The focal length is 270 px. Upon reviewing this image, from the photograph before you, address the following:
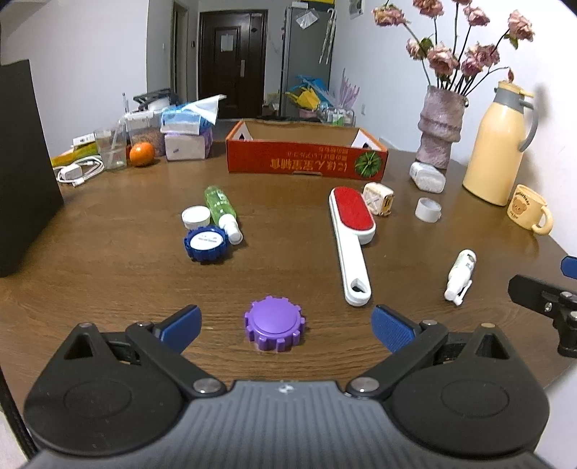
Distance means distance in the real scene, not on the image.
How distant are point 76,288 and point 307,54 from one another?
3.147m

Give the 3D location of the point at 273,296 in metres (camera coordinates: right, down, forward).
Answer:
(-0.014, 0.056, 0.268)

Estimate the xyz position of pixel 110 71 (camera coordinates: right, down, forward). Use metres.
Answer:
(-1.812, -1.731, 1.896)

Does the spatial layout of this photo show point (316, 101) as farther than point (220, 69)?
No

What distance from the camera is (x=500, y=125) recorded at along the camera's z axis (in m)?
0.433

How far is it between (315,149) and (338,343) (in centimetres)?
37.5

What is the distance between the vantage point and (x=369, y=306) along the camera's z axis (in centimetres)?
26.4

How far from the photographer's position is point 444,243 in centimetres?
36.6

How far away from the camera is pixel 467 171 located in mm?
566

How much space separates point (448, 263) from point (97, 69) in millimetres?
3219

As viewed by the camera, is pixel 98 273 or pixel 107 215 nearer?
pixel 98 273

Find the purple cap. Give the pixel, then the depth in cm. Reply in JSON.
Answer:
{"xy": [275, 324], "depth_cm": 21.9}

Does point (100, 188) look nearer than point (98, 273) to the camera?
No

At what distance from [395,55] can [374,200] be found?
1.449 metres

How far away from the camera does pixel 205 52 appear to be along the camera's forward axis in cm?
360.1

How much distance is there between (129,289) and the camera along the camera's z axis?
0.840 ft

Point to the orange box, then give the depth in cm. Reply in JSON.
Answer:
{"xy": [307, 164], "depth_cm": 51.1}

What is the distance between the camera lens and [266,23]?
3.415m

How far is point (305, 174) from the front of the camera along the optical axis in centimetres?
53.0
